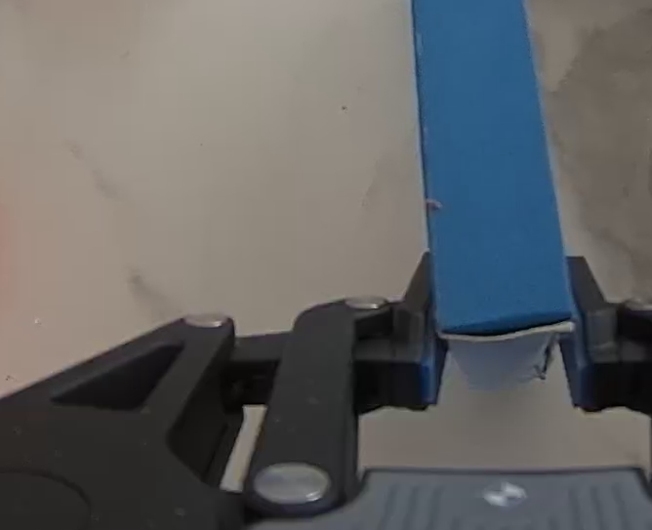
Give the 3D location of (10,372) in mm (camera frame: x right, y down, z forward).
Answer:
(-115, 43, 244)

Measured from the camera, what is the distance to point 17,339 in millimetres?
246

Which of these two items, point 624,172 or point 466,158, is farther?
point 624,172

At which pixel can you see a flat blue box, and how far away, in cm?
(471, 7), 12.3 cm

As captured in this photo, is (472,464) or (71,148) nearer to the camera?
(472,464)

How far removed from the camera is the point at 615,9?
24.2cm

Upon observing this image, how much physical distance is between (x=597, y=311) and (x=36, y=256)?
0.671ft

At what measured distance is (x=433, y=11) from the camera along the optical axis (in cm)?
12.5

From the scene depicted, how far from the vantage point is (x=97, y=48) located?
26.5cm

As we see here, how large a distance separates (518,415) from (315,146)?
0.363ft

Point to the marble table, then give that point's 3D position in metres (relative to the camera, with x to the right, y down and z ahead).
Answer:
(208, 104), at (-0.043, -0.055, 0.254)

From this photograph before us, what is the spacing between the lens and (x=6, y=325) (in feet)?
0.811

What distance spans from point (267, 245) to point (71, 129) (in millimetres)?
89

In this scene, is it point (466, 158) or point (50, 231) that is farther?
point (50, 231)

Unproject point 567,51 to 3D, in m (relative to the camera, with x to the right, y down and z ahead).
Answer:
(0.086, -0.076, 0.241)

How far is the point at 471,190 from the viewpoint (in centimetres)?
11.4

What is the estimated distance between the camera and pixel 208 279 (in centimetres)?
24.1

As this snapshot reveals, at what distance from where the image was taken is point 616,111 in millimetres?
234

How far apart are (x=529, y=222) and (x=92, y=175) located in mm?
187
